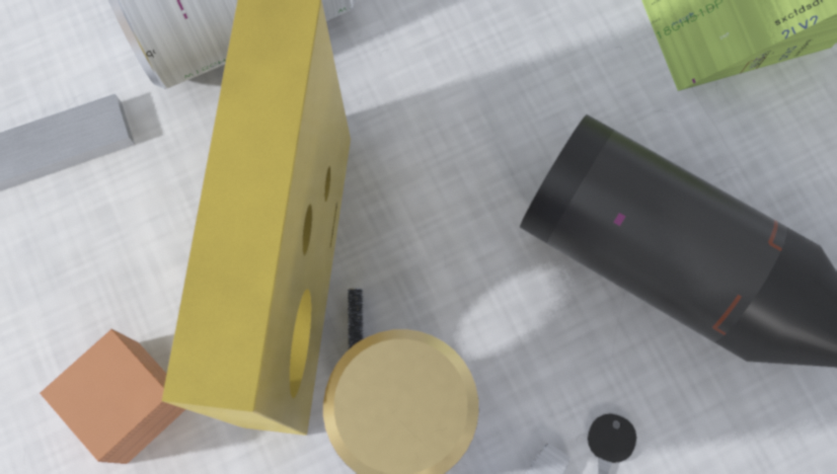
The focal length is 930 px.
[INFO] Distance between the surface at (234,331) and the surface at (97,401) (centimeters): 13.0
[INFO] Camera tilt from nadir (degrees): 15
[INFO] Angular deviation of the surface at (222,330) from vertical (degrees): 90
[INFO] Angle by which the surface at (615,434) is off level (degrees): 0
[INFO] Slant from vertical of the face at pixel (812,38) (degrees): 0
